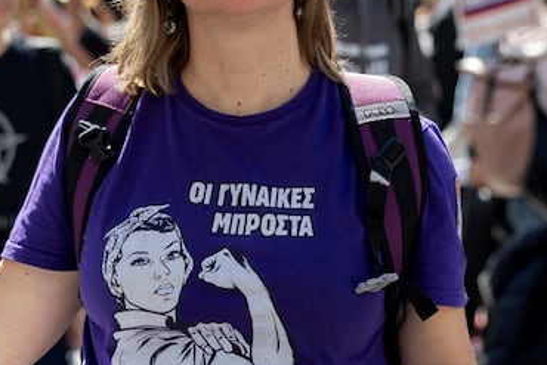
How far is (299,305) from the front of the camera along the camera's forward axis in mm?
2175

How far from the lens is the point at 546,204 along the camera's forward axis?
545cm

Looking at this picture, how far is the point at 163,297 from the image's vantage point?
2.21m

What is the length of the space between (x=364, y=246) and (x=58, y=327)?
554 mm

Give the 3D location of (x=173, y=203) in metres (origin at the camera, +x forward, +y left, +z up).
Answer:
(2.24, 0.15, -0.03)

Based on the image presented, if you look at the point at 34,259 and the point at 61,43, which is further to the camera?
the point at 61,43

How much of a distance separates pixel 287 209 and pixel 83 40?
196 inches

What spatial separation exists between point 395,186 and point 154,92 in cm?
42

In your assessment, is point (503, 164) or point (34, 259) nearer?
point (34, 259)

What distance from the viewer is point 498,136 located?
557cm

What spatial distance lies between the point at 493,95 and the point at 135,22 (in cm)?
327

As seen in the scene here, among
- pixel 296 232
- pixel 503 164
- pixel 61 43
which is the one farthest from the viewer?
pixel 61 43

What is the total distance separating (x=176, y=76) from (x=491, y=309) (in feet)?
9.73

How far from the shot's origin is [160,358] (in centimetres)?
223

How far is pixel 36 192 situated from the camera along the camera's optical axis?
7.83ft

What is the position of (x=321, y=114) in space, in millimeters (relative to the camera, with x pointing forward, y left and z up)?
(2301, -73, 103)

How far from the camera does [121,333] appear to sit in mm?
2253

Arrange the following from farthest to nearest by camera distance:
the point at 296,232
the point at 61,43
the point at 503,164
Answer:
the point at 61,43, the point at 503,164, the point at 296,232

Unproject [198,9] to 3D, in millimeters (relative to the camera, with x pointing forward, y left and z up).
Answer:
(2352, 116, 269)

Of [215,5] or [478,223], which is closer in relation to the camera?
[215,5]

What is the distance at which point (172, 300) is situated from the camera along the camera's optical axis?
220cm

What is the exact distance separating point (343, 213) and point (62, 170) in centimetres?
45

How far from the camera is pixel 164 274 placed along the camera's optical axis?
2204 mm
